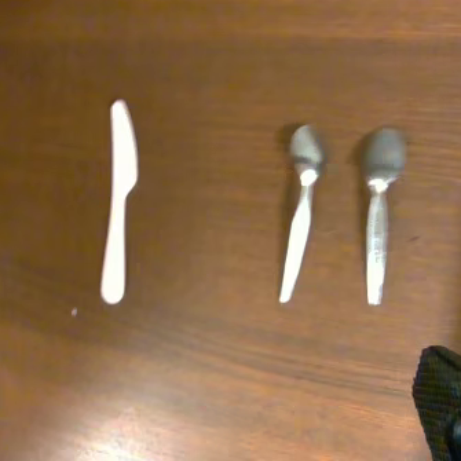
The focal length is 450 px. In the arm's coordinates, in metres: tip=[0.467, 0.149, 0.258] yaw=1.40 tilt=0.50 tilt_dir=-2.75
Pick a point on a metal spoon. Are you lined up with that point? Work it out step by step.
Metal spoon: pixel (386, 149)
Where the gripper would land: (301, 246)
Gap right in the image ≈ 0.060 m
Gap up in the image ≈ 0.073 m
Image right, in the arm's axes = (cos(yaw), sin(yaw)) = (cos(1.40), sin(1.40)) = (0.170, 0.985)
Image up, in the arm's axes = (-sin(yaw), cos(yaw)) = (-0.985, 0.170)
Move = gap right × image right + gap up × image up = 0.060 × (0.170, 0.985) + 0.073 × (-0.985, 0.170) = (-0.062, 0.072) m
Goal = tip + move = (0.467, 0.149) + (-0.062, 0.072) = (0.405, 0.221) m
Distance to move = √((-0.062)² + 0.072²) = 0.095 m
Lined up (within 0.02 m)? 0.095 ≥ 0.02, so no
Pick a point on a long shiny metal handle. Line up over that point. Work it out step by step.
Long shiny metal handle: pixel (299, 227)
Where the gripper would land: (301, 246)
Gap right in the image ≈ -0.002 m
Gap up in the image ≈ 0.014 m
Image right, in the arm's axes = (cos(yaw), sin(yaw)) = (cos(1.40), sin(1.40)) = (0.170, 0.985)
Image up, in the arm's axes = (-sin(yaw), cos(yaw)) = (-0.985, 0.170)
Move = gap right × image right + gap up × image up = -0.002 × (0.170, 0.985) + 0.014 × (-0.985, 0.170) = (-0.014, 0.000) m
Goal = tip + move = (0.467, 0.149) + (-0.014, 0.000) = (0.453, 0.149) m
Distance to move = √((-0.014)² + 0.000²) = 0.014 m
Lined up before the move (within 0.02 m)? 0.014 < 0.02, so yes
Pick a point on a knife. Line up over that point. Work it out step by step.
Knife: pixel (125, 164)
Where the gripper would land: (301, 246)
Gap right in the image ≈ -0.151 m
Gap up in the image ≈ 0.066 m
Image right, in the arm's axes = (cos(yaw), sin(yaw)) = (cos(1.40), sin(1.40)) = (0.170, 0.985)
Image up, in the arm's axes = (-sin(yaw), cos(yaw)) = (-0.985, 0.170)
Move = gap right × image right + gap up × image up = -0.151 × (0.170, 0.985) + 0.066 × (-0.985, 0.170) = (-0.091, -0.138) m
Goal = tip + move = (0.467, 0.149) + (-0.091, -0.138) = (0.376, 0.011) m
Distance to move = √((-0.091)² + (-0.138)²) = 0.165 m
Lined up before the move (within 0.02 m)? 0.165 ≥ 0.02, so no
